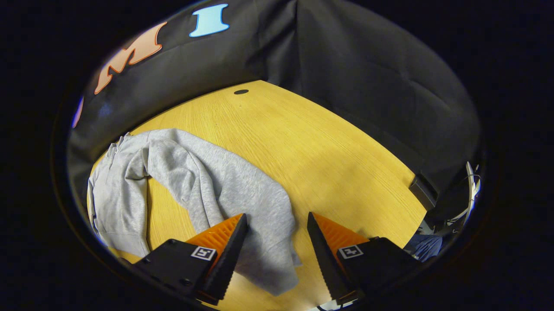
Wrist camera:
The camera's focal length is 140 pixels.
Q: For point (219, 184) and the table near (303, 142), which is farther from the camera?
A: the table near (303, 142)
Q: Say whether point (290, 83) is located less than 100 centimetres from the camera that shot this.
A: yes
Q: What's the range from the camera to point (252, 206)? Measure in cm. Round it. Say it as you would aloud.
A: fifteen centimetres
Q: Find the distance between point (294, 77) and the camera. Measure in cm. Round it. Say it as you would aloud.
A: sixty-two centimetres
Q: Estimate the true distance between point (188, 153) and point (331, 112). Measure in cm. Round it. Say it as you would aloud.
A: thirty-one centimetres
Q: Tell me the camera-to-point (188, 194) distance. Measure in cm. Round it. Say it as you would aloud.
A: fifteen centimetres
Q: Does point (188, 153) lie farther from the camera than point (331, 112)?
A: no
